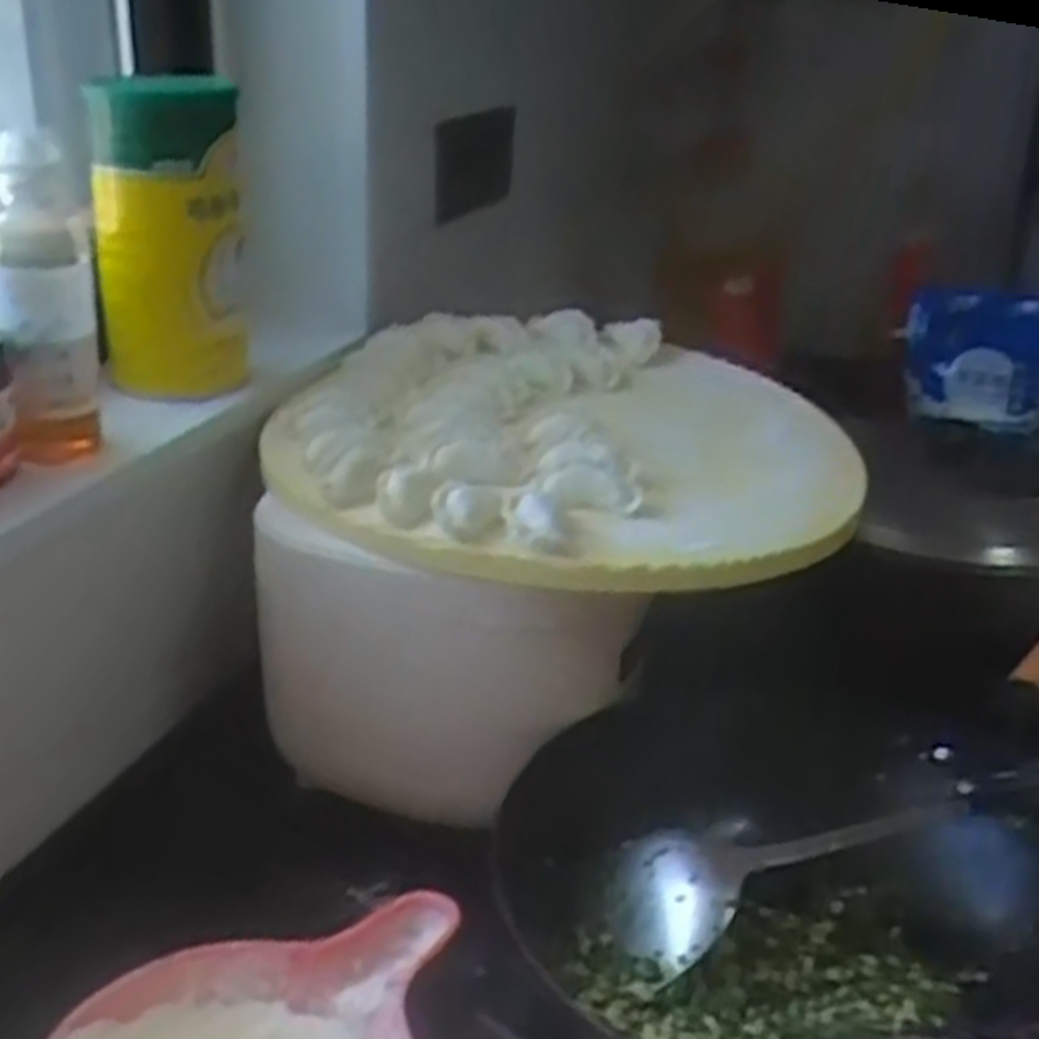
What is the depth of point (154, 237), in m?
0.856
